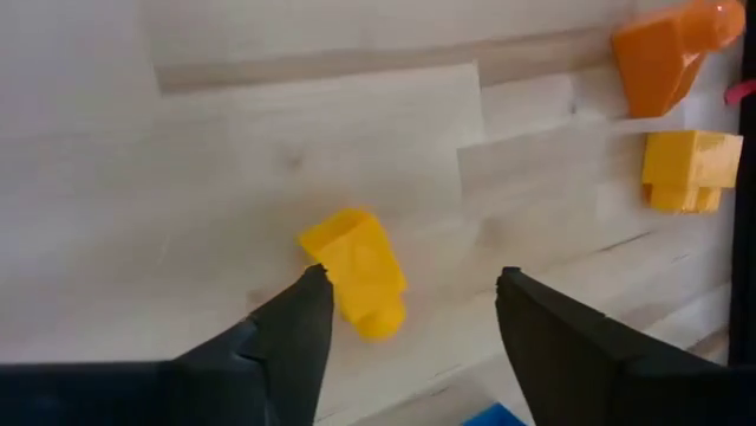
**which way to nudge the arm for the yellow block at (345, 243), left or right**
left

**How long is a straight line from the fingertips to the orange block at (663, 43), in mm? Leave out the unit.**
234

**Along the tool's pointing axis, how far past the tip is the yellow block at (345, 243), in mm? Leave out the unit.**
46

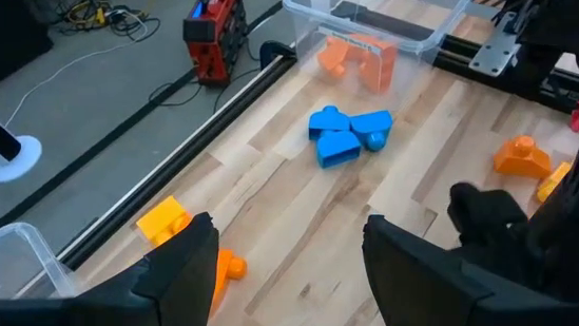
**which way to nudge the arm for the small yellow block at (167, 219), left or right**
left

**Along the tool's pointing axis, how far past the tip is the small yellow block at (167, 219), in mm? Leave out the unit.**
335

